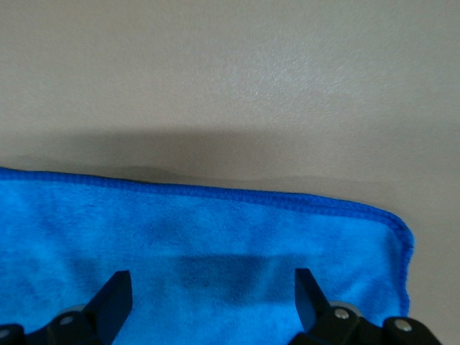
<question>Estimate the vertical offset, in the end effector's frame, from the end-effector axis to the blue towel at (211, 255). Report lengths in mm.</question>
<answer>13mm up.</answer>
